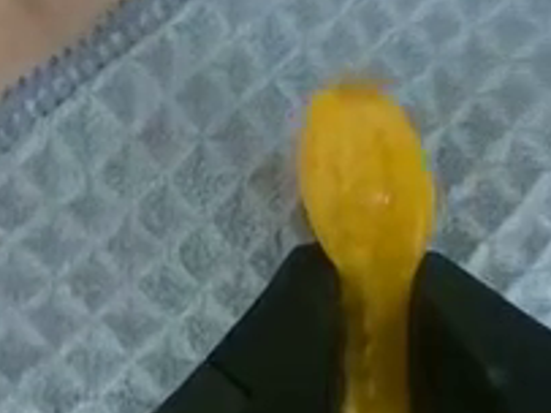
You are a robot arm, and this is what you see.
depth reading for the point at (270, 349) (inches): 3.1
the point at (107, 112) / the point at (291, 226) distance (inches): 1.1
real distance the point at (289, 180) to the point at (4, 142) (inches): 1.5
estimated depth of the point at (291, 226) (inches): 4.7
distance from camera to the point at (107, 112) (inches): 4.6
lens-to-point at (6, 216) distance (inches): 4.5
